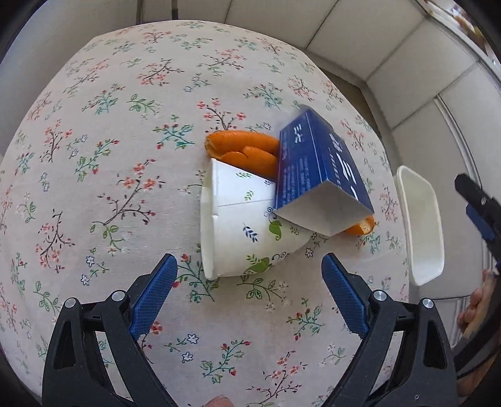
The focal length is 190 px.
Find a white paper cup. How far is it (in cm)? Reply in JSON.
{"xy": [244, 238], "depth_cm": 11.9}
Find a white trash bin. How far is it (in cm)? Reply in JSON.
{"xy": [416, 194], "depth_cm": 35.3}
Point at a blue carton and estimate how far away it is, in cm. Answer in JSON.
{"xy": [321, 193], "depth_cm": 10.7}
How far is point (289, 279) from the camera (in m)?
0.157
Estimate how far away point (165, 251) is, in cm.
13.5
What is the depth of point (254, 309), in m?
0.141
